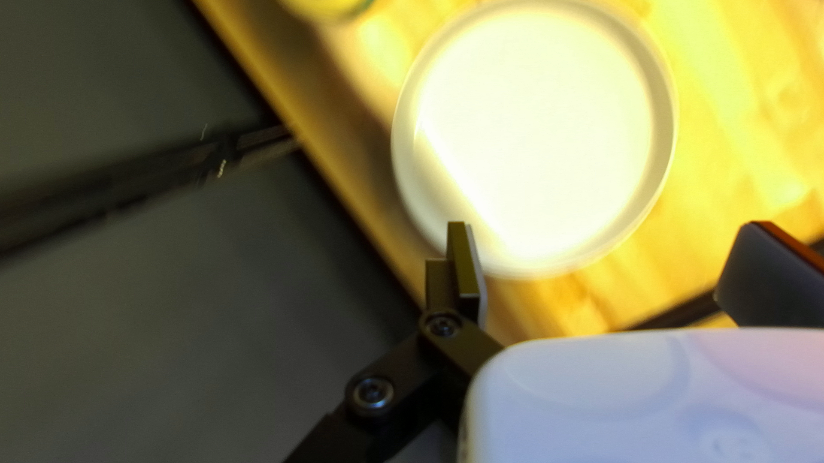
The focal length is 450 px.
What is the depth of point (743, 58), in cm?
37.4
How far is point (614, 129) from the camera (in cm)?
41.1
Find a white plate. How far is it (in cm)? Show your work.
Location: (536, 133)
Edge pixels: (391, 139), (676, 139)
Span in pixels = 676 - 391 = 285 px
Real span ≈ 25.2 cm
Depth = focal length · real span / span in pixels = 450 · 25.2 / 285 = 39.8 cm
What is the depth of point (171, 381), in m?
0.411
